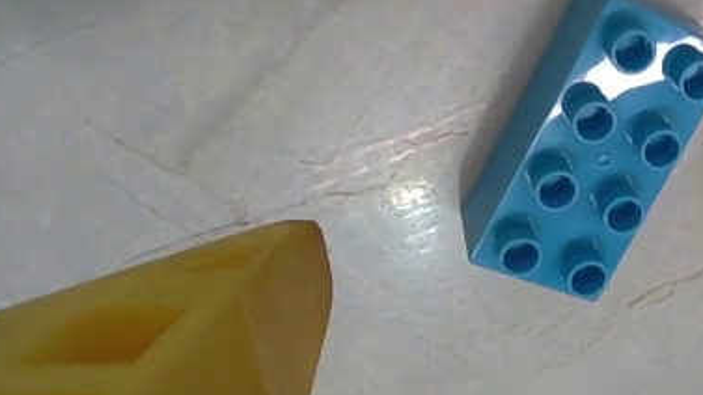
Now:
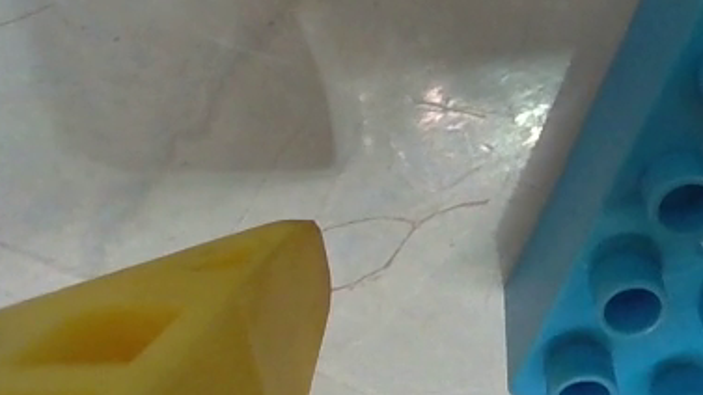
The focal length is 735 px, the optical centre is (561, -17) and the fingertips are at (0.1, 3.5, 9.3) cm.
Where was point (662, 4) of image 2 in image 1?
[585, 0]
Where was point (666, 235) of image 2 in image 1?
[579, 145]
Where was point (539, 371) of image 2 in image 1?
[491, 245]
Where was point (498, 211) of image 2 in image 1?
[470, 138]
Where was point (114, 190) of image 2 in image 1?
[211, 106]
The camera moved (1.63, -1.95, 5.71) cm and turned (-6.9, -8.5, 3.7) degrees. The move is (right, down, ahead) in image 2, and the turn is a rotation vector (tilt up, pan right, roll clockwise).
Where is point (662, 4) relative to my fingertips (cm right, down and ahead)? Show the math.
Match in image 1: (585, 0)
Lens distortion: small
Corrected for the turn = (585, 0) rotated by (6.9, 8.5, -3.7) degrees = (694, -94)
Parallax in y = -94 − 4 = -98 px
Pixels from centre = -94 − (-17) = -77 px
Depth = (focal length × move down − pixels from centre × move ahead) ÷ parallax = (735 × (-1.95) − (-77) × 5.71) ÷ (-98) = (-1433.25 − (-439.67)) ÷ (-98) = -993.58 ÷ (-98) = 10.1 cm
Right of the camera = (x − centre x) × depth ÷ focal length = (662 − 561) × 10.1 ÷ 735 = 1.4 cm
Down from the camera = (y − centre y) × depth ÷ focal length = (4 − (-17)) × 10.1 ÷ 735 = 0.3 cm
From the fingertips = (right, down, depth) − fingertips = (1.4, 0.3, 10.1) − (0.1, 3.5, 9.3) = (1.3, -3.2, 0.8) cm
Would the fingertips close on that exact spot? no
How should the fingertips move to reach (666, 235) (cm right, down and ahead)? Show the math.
Match in image 1: (579, 145)
Lens distortion: small
Corrected for the turn = (579, 145) rotated by (6.9, 8.5, -3.7) degrees = (696, 51)
Parallax in y = 51 − 235 = -184 px
Pixels from centre = 51 − (-17) = 68 px
Depth = (focal length × move down − pixels from centre × move ahead) ÷ parallax = (735 × (-1.95) − 68 × 5.71) ÷ (-184) = (-1433.25 − 388.28) ÷ (-184) = -1821.53 ÷ (-184) = 9.9 cm
Right of the camera = (x − centre x) × depth ÷ focal length = (666 − 561) × 9.9 ÷ 735 = 1.4 cm
Down from the camera = (y − centre y) × depth ÷ focal length = (235 − (-17)) × 9.9 ÷ 735 = 3.4 cm
From the fingertips = (right, down, depth) − fingertips = (1.4, 3.4, 9.9) − (0.1, 3.5, 9.3) = (1.3, -0.1, 0.6) cm
Would the fingertips close on that exact spot? maybe
